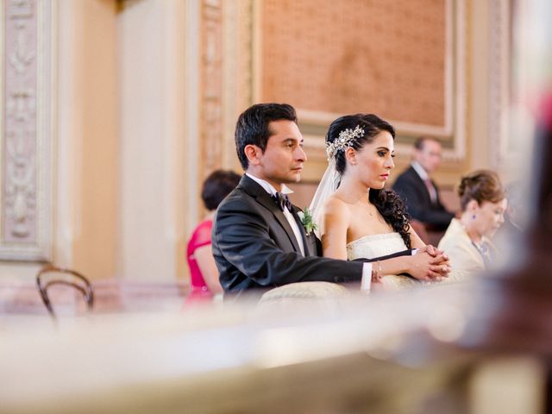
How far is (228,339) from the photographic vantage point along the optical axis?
1.62ft

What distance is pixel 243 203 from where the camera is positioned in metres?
2.55

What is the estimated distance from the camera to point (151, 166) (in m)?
7.14

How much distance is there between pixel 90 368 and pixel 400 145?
8567 millimetres

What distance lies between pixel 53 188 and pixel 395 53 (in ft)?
13.4

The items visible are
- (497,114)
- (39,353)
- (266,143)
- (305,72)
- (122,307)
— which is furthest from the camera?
(497,114)

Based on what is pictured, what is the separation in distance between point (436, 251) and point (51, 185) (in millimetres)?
4784

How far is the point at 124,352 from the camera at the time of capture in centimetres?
47

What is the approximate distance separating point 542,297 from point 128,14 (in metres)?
7.22

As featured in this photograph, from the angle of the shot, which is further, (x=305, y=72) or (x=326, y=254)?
(x=305, y=72)

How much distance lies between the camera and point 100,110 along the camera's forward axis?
7211 mm

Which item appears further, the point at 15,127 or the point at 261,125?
the point at 15,127

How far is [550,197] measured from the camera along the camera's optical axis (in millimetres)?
495

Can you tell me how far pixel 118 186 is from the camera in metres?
7.36

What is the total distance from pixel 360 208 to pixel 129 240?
4.61 m

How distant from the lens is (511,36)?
1024cm

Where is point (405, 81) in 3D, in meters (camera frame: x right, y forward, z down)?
(1.42, 9.06, -1.37)

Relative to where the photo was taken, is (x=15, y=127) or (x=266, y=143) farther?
(x=15, y=127)

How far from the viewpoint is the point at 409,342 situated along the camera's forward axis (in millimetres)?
519

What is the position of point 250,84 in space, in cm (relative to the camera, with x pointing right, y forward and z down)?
(-23, 734, -108)

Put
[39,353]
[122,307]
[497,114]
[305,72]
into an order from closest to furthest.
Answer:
[39,353]
[122,307]
[305,72]
[497,114]

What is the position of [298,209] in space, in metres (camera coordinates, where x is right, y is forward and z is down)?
(0.08, 2.87, 0.01)

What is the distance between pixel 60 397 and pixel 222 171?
14.2 ft
